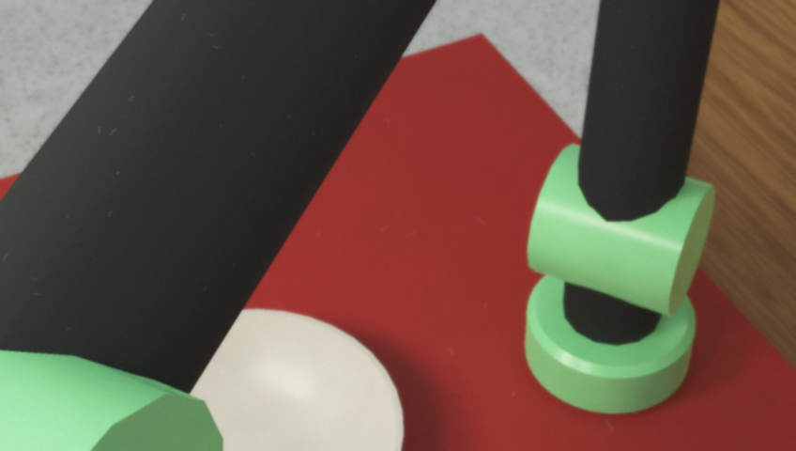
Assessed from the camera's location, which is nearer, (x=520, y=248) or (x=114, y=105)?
(x=114, y=105)

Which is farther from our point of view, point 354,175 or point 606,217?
point 354,175

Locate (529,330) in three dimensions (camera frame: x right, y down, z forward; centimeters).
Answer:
(6.7, 5.4, 68.4)

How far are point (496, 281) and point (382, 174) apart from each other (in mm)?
114

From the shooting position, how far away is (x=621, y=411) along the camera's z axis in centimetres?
67.3

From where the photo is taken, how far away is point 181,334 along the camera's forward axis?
9.44 inches

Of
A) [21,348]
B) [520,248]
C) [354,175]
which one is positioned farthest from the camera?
[354,175]

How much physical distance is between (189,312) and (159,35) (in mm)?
55

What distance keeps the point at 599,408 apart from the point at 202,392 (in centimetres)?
20.1

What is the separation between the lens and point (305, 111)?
259 millimetres

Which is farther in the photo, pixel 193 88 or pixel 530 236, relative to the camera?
pixel 530 236

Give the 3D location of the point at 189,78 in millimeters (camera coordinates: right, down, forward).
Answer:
(-39, -27, 249)

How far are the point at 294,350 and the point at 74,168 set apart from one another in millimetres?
450

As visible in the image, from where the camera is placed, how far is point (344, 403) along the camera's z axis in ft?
2.192

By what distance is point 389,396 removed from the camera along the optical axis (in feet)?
2.114

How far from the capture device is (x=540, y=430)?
672 millimetres

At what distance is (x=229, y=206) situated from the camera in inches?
9.69

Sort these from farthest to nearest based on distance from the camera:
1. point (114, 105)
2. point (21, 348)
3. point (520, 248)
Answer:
1. point (520, 248)
2. point (114, 105)
3. point (21, 348)

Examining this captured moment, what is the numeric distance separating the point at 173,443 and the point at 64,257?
0.121 ft

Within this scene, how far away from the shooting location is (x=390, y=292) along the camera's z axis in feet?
2.447

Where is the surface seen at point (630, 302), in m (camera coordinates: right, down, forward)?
(0.111, 0.037, 0.641)

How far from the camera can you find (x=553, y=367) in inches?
26.45
